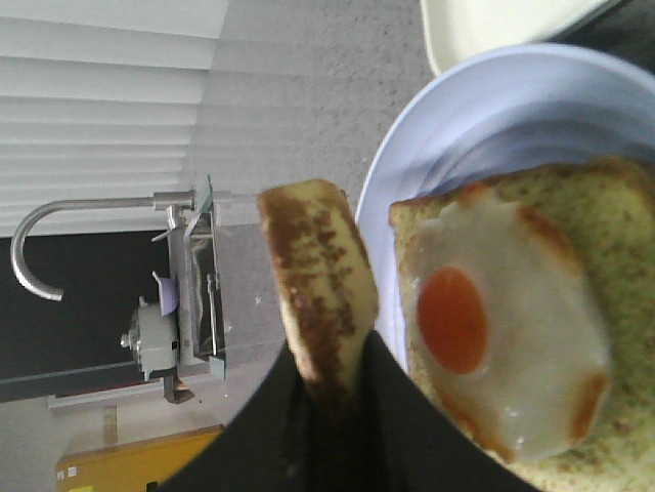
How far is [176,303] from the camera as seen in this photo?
1769 mm

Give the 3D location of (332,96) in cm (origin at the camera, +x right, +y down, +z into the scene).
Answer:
(0.6, -10.3, 38.0)

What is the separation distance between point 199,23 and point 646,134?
2.393 ft

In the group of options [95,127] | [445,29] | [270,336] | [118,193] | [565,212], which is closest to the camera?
[565,212]

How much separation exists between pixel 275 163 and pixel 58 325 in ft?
5.527

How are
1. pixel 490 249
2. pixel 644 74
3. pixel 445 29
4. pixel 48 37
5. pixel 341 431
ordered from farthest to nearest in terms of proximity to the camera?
1. pixel 48 37
2. pixel 445 29
3. pixel 490 249
4. pixel 644 74
5. pixel 341 431

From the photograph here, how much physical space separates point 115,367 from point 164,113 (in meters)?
1.227

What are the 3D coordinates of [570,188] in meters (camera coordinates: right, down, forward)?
(0.069, -0.013, 0.142)

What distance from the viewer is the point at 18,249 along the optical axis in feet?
3.582

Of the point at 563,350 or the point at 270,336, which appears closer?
the point at 563,350

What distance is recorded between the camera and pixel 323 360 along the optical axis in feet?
0.304

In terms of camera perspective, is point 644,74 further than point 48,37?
No

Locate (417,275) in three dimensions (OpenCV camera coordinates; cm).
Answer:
(3.9, 1.7, 21.1)

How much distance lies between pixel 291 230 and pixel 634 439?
0.106m

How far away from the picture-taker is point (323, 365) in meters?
0.093

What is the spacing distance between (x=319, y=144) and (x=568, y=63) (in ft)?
0.905

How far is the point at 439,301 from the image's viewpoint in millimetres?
187

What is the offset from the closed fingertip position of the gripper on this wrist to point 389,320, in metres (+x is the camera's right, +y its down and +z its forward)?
(0.032, 0.014, 0.155)

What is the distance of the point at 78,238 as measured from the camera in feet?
6.337

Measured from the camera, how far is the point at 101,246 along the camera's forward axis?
1.953 meters

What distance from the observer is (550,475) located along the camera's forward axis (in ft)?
0.513

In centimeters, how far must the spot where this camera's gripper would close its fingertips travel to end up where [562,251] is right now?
7.2

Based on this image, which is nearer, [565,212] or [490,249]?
[565,212]

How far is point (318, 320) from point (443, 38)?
179 millimetres

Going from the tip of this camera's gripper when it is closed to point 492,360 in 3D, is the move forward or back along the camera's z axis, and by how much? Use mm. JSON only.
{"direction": "forward", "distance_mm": 46}

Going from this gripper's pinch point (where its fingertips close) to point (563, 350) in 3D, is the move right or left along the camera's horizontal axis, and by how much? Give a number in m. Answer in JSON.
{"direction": "right", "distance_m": 0.062}

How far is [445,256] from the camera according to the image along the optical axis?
18.7 cm
